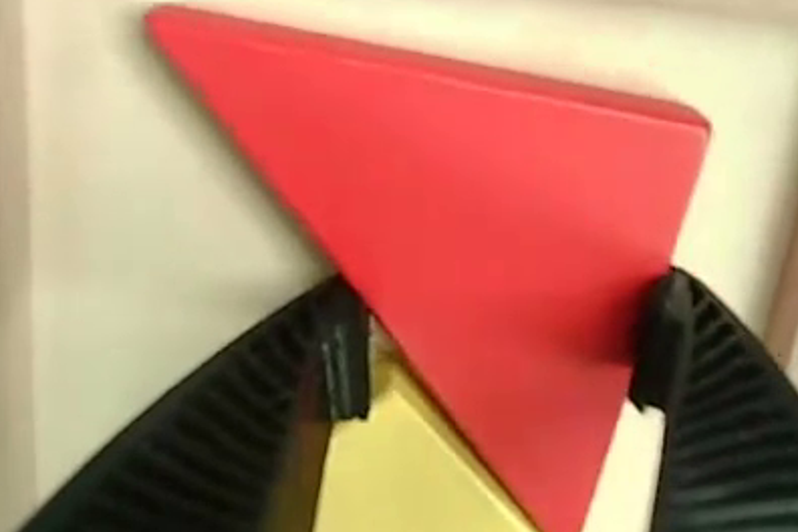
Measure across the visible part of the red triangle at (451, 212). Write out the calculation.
True span ≈ 4.0 cm
Edges: (355, 288), (607, 90)
Apparent span = √((607 - 355)² + (288 - 90)²) = 320 px
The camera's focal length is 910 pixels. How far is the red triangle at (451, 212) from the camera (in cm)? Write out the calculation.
Distance from the camera = focal length · true span / apparent span = 910 · 4.0 / 320 = 11.4 cm
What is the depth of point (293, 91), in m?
0.108
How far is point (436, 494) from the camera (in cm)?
12.8
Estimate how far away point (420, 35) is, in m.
0.113
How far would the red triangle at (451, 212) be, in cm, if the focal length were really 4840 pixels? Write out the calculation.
Distance from the camera = focal length · true span / apparent span = 4840 · 4.0 / 320 = 60.5 cm
